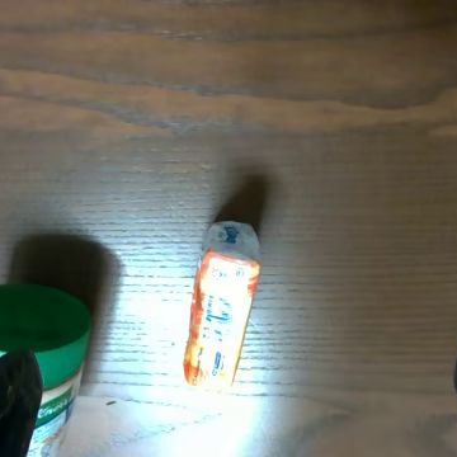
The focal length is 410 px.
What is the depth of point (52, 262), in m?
0.243
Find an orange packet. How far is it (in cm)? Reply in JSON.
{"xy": [226, 279], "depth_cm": 18.7}
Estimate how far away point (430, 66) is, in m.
0.211
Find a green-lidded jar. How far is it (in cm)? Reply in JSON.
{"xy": [15, 316], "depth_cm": 21.0}
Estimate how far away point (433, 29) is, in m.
0.206
